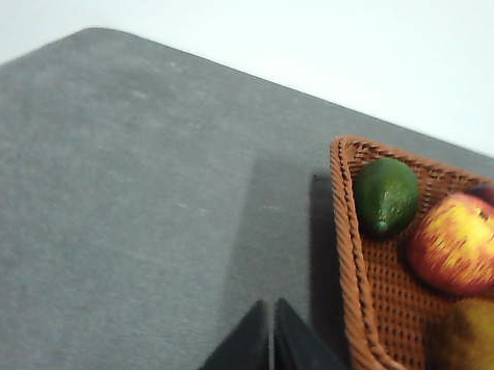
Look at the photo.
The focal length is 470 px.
gap fingertips the yellowish fruit (inches) = 7.4
end effector to the green fruit axial (inches) = 9.8
the red-and-yellow apple side relative to gripper (left/right) = right
the green fruit L/R of the jaws = right
end effector to the red-and-yellow apple axial (inches) = 7.6
